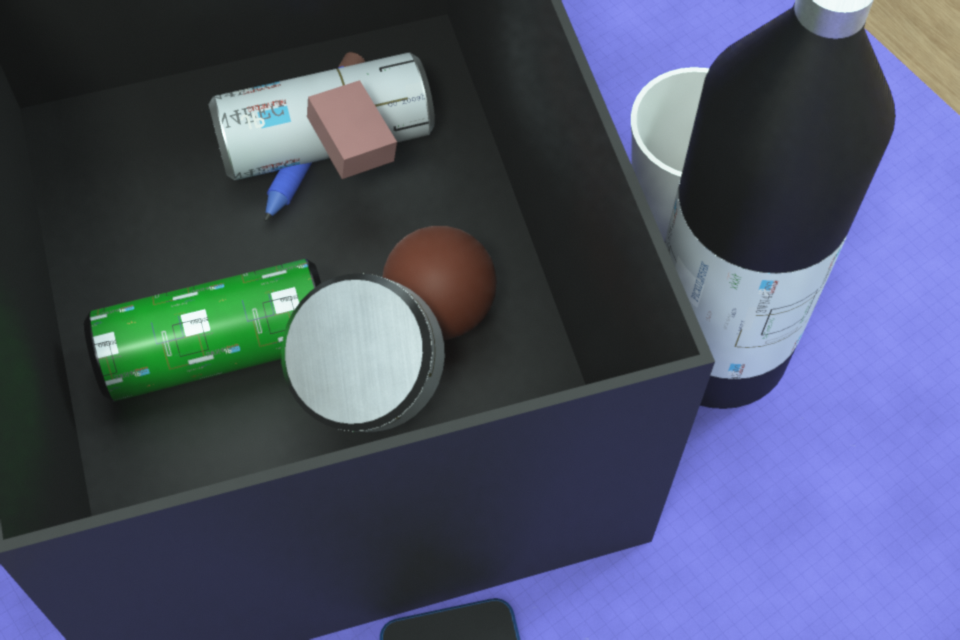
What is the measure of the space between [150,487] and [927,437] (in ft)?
1.465

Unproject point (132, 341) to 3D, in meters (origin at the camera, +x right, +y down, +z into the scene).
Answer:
(-0.192, 0.012, 0.774)

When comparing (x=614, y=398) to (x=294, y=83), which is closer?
(x=614, y=398)

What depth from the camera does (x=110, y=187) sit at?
34.83 inches

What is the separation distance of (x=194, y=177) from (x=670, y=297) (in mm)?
393

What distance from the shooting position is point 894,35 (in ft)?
6.665

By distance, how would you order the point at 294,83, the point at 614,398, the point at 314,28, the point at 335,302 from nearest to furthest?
the point at 614,398 < the point at 335,302 < the point at 294,83 < the point at 314,28

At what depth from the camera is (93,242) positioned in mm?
865

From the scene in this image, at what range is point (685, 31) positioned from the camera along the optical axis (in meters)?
0.956

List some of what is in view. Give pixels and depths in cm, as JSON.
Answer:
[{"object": "can", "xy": [284, 125], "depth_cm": 85.1}, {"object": "block", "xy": [351, 129], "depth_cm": 82.2}]

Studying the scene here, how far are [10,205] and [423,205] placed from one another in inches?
9.80

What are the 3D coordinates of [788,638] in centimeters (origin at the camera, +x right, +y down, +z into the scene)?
(16.6, 17.2, 75.4)

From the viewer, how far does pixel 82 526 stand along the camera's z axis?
548mm

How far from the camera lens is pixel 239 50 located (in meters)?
0.927

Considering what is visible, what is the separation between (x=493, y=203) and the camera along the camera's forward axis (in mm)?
883

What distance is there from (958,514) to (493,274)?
0.296 m

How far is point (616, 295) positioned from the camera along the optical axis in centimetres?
70.0

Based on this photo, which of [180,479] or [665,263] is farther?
[180,479]
